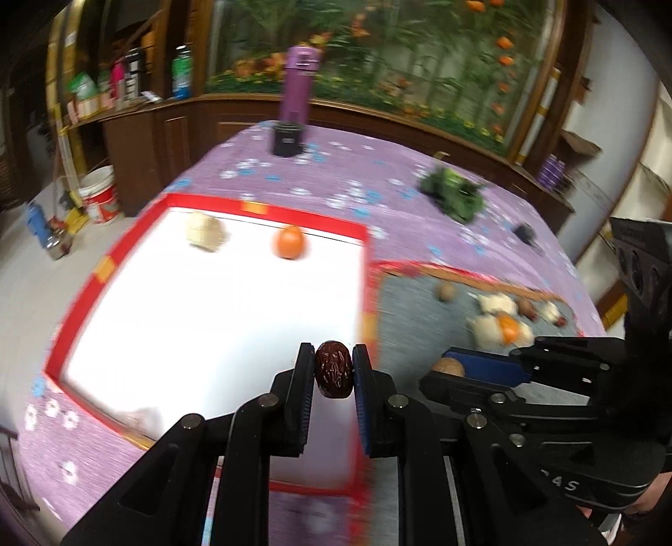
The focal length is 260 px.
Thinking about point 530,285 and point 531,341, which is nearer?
point 531,341

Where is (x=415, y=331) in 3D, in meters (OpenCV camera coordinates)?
(0.076, 0.044, 0.229)

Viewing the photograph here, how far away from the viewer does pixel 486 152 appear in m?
1.113

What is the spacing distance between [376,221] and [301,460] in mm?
298

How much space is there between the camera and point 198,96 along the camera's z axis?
0.936 m

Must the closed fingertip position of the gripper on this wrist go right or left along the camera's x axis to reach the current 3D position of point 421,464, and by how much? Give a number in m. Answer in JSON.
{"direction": "right", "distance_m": 0.022}

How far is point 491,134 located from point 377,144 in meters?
1.050

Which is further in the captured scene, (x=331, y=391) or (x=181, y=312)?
(x=181, y=312)

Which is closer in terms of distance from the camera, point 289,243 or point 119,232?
point 289,243

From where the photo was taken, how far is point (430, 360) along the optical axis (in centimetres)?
21.2

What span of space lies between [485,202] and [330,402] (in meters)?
0.559

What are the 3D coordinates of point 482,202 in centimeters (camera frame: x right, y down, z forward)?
(26.6, -14.6, 39.1)

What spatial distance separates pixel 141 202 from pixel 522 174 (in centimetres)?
229.9

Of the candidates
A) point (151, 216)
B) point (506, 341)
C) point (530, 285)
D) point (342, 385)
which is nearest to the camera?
point (342, 385)

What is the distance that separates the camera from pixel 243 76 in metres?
0.924

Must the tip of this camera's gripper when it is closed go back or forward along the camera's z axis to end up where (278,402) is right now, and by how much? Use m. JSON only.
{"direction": "back", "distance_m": 0.054}

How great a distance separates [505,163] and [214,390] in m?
1.628

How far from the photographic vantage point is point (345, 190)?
39.2 cm

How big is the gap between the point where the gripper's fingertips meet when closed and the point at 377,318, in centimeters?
10.4

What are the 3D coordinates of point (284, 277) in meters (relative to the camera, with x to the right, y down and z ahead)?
(-0.047, -0.006, 0.244)

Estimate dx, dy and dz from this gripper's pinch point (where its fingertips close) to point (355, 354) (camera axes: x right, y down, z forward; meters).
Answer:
(0.010, -0.003, -0.019)

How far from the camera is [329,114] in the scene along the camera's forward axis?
41.80 inches

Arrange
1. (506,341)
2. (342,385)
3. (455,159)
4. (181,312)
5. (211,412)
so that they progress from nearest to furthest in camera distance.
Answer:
1. (342,385)
2. (211,412)
3. (181,312)
4. (506,341)
5. (455,159)

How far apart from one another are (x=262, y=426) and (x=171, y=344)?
15.4 cm

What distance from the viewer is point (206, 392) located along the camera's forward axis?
15.9 centimetres

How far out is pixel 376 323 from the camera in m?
0.224

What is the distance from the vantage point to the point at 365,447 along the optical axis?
0.067 m
